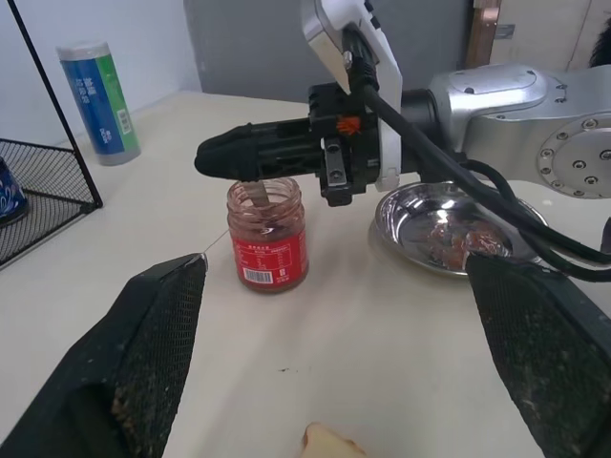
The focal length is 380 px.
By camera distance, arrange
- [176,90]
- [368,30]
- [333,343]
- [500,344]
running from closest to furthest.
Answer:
[500,344], [368,30], [333,343], [176,90]

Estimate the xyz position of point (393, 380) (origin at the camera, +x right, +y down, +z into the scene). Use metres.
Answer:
(0.058, 0.096, 0.242)

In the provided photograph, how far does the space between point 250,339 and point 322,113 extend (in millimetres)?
163

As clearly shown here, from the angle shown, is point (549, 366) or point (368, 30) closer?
point (549, 366)

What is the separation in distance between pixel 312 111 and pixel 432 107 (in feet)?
0.24

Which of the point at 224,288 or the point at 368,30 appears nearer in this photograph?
the point at 368,30

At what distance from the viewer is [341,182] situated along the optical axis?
20.2cm

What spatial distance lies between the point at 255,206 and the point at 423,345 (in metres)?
0.15

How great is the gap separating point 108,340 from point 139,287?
14mm

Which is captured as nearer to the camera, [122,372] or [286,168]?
[122,372]

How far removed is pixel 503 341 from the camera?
3.27 inches

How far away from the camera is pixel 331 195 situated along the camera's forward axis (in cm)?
20.9

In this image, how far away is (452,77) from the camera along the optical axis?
0.22 metres

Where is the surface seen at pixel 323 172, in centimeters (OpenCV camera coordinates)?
(1.1, -3.6, 22.3)

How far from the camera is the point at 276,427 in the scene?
21.8 cm

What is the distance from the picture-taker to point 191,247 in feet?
1.17

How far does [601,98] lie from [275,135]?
177 millimetres

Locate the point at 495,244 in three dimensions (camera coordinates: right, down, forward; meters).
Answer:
(0.171, 0.011, 0.334)

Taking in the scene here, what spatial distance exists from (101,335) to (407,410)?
20.8 centimetres

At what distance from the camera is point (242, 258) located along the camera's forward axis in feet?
0.94

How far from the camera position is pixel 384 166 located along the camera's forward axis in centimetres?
21.0

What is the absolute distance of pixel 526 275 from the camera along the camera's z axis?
0.249 ft

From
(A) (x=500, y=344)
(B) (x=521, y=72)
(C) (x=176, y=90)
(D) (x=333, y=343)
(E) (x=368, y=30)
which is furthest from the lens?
(C) (x=176, y=90)
